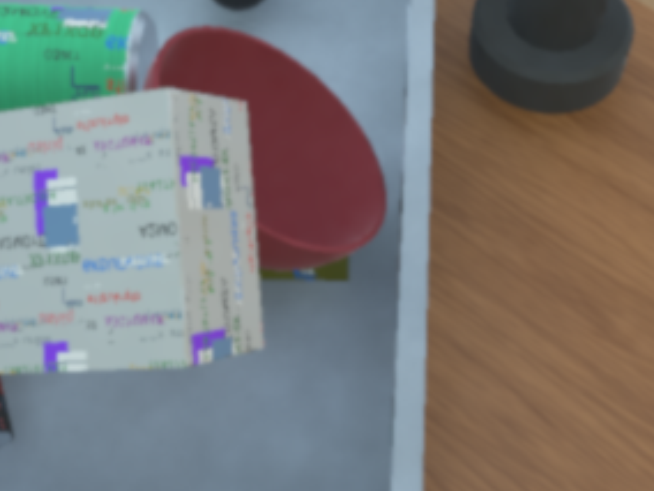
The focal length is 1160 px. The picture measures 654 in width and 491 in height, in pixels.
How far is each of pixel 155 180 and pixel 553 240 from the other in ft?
0.881

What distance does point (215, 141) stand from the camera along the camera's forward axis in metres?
0.430

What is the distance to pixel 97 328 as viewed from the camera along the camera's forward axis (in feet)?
1.368

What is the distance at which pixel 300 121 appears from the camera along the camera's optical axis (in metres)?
0.577

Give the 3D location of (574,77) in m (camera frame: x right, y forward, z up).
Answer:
(0.134, 0.619, 0.091)

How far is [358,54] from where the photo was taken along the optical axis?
2.193 ft

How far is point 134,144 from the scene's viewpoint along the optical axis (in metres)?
0.409

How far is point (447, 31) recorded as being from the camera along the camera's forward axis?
26.80 inches

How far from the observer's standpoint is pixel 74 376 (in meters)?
0.565

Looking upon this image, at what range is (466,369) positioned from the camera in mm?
568

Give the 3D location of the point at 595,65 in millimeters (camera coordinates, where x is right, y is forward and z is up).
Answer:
(146, 621, 97)

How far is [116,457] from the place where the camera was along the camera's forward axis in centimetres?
54.4

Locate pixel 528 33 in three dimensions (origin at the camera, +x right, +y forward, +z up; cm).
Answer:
(11.0, 62.3, 11.5)
